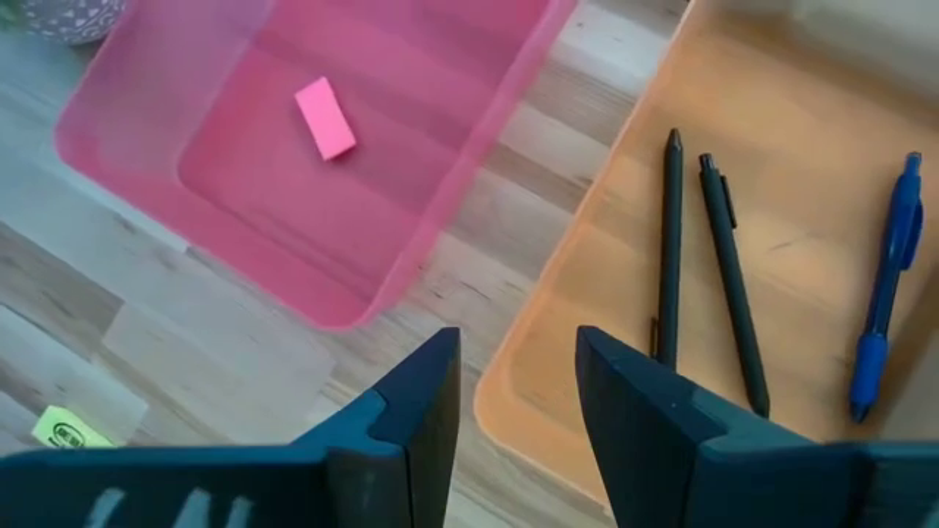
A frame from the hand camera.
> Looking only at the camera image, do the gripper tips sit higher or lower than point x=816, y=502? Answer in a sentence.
The gripper tips are higher in the camera image.
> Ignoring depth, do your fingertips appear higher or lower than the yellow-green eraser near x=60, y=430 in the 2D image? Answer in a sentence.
The fingertips are higher in the 2D image.
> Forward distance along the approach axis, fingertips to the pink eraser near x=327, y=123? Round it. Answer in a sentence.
Along where the gripper points, the separation between its tips and the pink eraser near x=327, y=123 is 20 cm.
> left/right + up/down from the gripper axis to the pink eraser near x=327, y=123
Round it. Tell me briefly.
Move 10 cm left and 4 cm up.
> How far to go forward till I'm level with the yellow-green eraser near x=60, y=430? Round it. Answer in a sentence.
The remaining forward travel before the fingers are even with the yellow-green eraser near x=60, y=430 is 14 cm.
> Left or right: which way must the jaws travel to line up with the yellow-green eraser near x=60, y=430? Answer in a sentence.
The yellow-green eraser near x=60, y=430 is positioned to the gripper's left.
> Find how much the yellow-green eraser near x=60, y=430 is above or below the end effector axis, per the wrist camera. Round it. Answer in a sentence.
In the wrist camera image, the vertical offset of the yellow-green eraser near x=60, y=430 from the gripper's pointing line is 14 cm down.
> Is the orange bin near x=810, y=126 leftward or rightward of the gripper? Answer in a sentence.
To line up with the orange bin near x=810, y=126, the gripper must shift right.
